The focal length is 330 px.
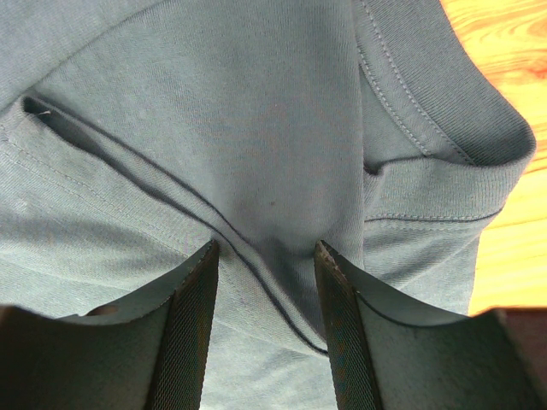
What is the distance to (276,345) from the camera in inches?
7.25

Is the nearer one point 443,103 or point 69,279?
point 443,103

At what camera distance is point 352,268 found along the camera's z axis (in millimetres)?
106

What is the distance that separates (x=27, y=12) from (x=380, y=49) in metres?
0.115

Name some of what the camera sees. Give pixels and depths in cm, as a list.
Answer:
- ribbed collar [444,95]: 11.9 cm

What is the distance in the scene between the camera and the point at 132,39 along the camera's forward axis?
110 mm

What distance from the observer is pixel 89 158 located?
0.413 feet

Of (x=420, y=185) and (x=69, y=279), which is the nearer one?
(x=420, y=185)

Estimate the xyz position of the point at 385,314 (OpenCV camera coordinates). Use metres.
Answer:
(0.024, 0.023, 0.067)

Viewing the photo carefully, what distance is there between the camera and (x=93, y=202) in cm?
13.5

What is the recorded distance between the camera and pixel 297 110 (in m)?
0.122

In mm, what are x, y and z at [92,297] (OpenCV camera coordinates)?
(-91, 49, 170)

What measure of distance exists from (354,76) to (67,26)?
9.6 centimetres

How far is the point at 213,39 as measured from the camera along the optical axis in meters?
0.110

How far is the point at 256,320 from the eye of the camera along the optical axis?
0.164 meters

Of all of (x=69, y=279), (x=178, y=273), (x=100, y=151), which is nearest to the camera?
(x=178, y=273)

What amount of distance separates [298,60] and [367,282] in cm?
7.6
